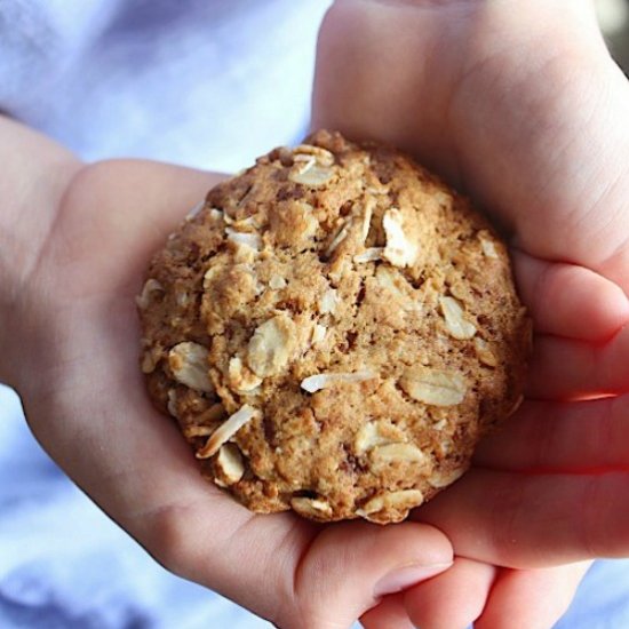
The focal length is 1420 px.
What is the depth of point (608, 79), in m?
0.26
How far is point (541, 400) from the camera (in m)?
0.26
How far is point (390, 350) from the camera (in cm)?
24.2
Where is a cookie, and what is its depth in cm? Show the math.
Position in the image: (334, 331)
Opposite edges: (156, 255), (512, 409)
Size in the image = sqrt((512 - 156)^2 + (409 - 255)^2) = 388 px
Real size ≈ 6.7 cm
Distance from the camera = focal length * real size / size in the image = 1420 * 6.7 / 388 = 24.5 cm
